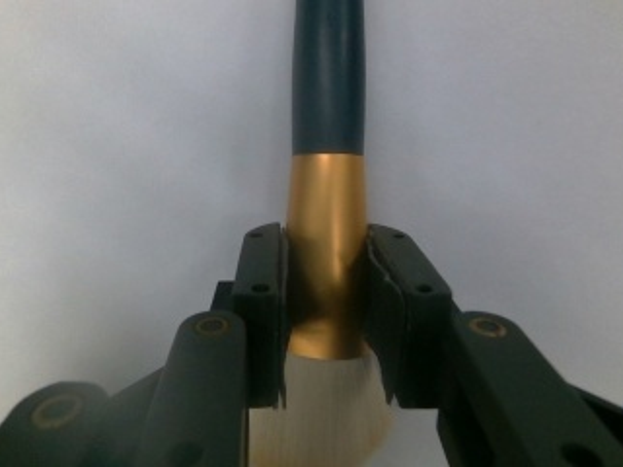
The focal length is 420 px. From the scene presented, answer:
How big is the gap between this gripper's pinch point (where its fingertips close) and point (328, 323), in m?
0.027

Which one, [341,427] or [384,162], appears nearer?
[341,427]

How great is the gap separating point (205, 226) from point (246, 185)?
16mm

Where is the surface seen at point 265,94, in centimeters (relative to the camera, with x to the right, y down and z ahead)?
(-1.2, -3.6, 11.0)

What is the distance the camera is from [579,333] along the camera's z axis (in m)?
0.121

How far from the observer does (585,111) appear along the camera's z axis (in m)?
0.110

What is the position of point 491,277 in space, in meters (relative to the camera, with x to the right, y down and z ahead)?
(0.049, 0.012, 0.119)

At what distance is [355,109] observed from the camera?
84 mm

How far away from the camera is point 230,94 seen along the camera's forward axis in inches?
4.33

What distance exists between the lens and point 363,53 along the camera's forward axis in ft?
0.284

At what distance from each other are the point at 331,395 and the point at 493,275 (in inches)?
2.35

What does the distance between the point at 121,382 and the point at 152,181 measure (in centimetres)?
6.3

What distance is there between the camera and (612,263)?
117 millimetres

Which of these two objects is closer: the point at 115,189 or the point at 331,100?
the point at 331,100

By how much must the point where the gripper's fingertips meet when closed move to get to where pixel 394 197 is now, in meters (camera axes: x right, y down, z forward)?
(0.020, -0.016, 0.002)

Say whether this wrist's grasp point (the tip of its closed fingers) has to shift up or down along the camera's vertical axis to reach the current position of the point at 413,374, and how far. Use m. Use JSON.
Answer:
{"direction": "down", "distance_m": 0.017}

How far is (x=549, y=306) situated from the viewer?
0.393 ft

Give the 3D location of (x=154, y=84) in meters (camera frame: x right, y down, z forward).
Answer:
(-0.042, -0.040, 0.110)

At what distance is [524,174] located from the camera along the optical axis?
113 millimetres

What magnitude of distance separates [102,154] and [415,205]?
87 millimetres

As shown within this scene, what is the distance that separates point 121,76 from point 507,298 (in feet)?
0.396

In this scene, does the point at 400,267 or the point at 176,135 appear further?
the point at 176,135

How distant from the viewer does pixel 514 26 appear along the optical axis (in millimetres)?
106

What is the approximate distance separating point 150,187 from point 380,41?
7.2 cm

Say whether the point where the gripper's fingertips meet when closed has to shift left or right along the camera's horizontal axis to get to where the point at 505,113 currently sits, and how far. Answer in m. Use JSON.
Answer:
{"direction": "right", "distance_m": 0.047}
